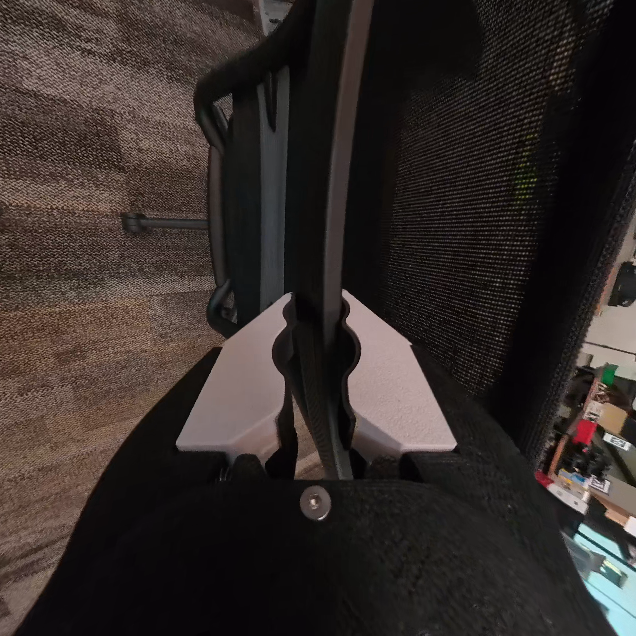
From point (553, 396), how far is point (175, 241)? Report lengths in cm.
The estimated distance from point (175, 241) to point (553, 396) is 98.4 centimeters.
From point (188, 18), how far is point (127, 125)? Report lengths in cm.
The estimated distance from point (127, 125) to point (188, 18) is 35.0 centimeters.
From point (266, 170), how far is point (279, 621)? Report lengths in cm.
The estimated distance from point (279, 621) to point (266, 170) is 45.8 centimeters.
